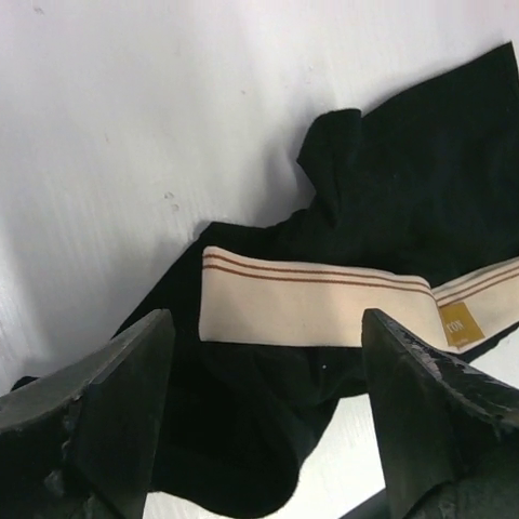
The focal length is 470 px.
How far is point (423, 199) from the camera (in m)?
0.25
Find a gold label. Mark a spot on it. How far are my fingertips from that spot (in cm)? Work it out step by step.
Where the fingertips would meet: at (266, 319), depth ≈ 14.9 cm
Gold label: at (461, 327), depth ≈ 25.6 cm
Ahead = object depth - fingertip depth = 25.6 - 14.9 = 10.7 cm
Right of the fingertips ≈ 10.6 cm
Down from the fingertips ≈ 1.8 cm
Distance = √(ahead² + right² + down²) = √(10.7² + 10.6² + 1.8²) = 15.2 cm
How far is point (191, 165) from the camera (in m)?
0.20
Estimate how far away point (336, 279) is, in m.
0.19
